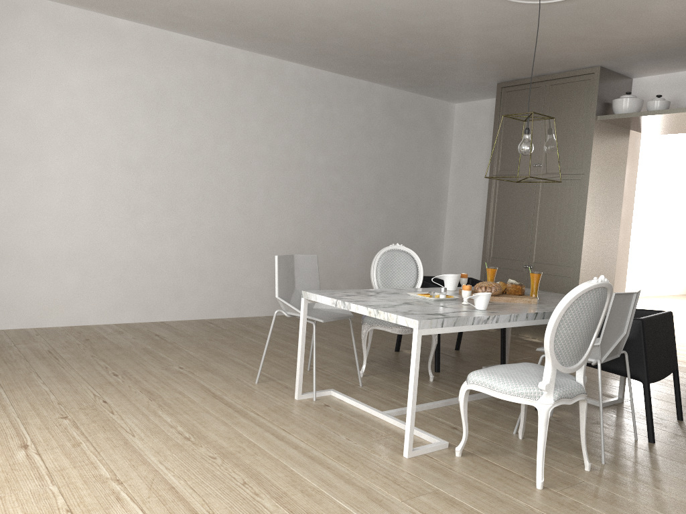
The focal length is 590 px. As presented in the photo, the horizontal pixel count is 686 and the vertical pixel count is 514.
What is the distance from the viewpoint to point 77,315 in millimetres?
4571

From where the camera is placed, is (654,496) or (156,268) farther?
(156,268)

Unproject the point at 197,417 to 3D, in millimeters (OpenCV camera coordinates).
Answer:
(-677, 752, 2772)

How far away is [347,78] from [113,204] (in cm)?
260

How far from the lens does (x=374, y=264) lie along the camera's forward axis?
401 centimetres

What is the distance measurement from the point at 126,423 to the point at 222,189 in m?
2.89

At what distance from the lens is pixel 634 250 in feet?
32.5

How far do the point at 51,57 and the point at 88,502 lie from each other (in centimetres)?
349

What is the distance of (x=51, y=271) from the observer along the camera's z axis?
14.5 ft

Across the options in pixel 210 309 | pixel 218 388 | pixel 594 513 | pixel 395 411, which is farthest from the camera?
pixel 210 309

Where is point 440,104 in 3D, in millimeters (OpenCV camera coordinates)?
(1100, -1728, 6706)

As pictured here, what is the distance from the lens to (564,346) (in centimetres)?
230

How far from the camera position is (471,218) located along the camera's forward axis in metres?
6.63

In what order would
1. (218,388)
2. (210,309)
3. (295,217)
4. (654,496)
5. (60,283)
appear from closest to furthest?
(654,496) < (218,388) < (60,283) < (210,309) < (295,217)

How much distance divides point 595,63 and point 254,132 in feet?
9.61

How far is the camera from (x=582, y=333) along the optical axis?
2331mm

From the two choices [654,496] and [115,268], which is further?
[115,268]

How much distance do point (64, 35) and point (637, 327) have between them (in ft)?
13.9

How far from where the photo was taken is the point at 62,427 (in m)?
2.54

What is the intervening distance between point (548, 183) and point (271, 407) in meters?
3.47

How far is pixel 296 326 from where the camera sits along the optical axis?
203 inches

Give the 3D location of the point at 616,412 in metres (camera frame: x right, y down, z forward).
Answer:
(1.53, 0.87, 3.33)

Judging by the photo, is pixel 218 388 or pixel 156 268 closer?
pixel 218 388
